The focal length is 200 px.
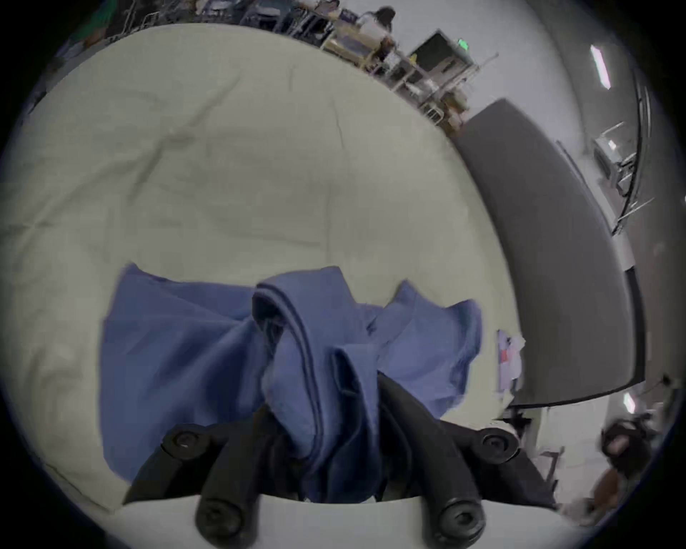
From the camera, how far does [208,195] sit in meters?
0.166

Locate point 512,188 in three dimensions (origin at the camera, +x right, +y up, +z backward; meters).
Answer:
(0.751, 0.383, -0.638)

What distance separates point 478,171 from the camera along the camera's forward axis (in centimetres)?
80.2

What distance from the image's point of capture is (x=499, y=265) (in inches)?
23.51

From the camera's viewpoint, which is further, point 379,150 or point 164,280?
point 379,150

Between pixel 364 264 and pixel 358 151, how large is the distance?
0.231 meters

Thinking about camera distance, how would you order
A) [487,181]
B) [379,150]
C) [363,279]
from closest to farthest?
[363,279] < [379,150] < [487,181]

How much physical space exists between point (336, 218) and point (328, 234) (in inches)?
1.17

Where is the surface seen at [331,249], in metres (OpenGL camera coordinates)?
(-0.013, 0.029, -0.227)

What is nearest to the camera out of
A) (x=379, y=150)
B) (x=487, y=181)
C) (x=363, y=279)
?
(x=363, y=279)

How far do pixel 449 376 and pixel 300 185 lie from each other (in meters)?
0.322

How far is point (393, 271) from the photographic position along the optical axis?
0.269 m

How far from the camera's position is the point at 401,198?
0.351 meters

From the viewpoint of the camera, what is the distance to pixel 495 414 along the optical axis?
0.328 metres

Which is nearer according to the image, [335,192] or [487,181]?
[335,192]

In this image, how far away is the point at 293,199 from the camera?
8.71 inches

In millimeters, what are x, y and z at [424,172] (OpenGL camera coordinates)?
(215, 272, -468)

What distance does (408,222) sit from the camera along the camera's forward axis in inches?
13.20

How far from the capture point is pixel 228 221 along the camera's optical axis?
17.2 centimetres

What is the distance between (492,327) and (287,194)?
540 millimetres

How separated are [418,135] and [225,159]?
27.38 inches

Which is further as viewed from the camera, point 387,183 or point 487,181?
point 487,181

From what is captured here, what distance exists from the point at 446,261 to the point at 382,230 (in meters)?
0.170
